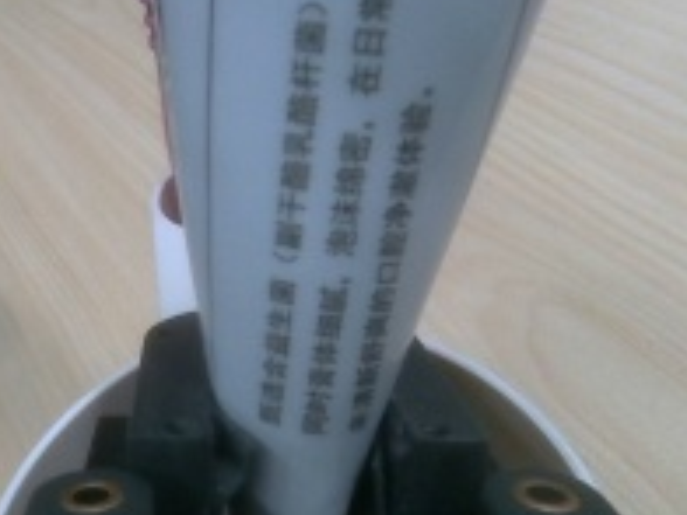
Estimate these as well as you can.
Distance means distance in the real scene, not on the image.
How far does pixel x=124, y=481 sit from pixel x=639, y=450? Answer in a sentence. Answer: Taking depth into account, pixel x=639, y=450 and pixel x=124, y=481 are 165 millimetres apart.
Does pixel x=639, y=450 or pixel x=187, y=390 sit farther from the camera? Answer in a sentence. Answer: Of the two, pixel x=639, y=450 and pixel x=187, y=390, the farther is pixel x=639, y=450.
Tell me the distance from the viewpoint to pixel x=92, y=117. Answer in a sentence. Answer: Relative to the camera, pixel x=92, y=117 sits at a depth of 318 millimetres.
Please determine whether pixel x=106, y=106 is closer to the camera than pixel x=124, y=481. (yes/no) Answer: no
